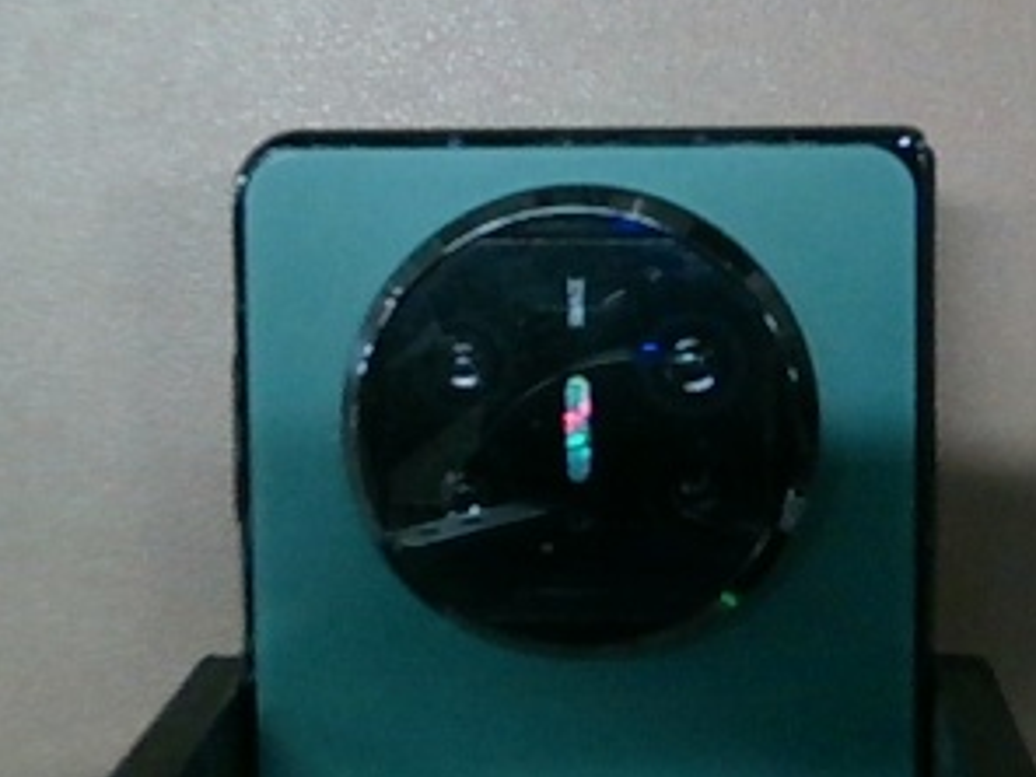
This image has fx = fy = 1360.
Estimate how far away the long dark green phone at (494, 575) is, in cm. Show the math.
Actual span ≈ 7.1 cm
Edges: (246, 575), (925, 575)
Apparent span = 925 - 246 = 679 px
Depth = focal length × actual span / apparent span = 1360 × 7.1 / 679 = 14.2 cm
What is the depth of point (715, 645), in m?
0.142
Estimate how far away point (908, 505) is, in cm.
14.3
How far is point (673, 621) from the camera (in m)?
0.137
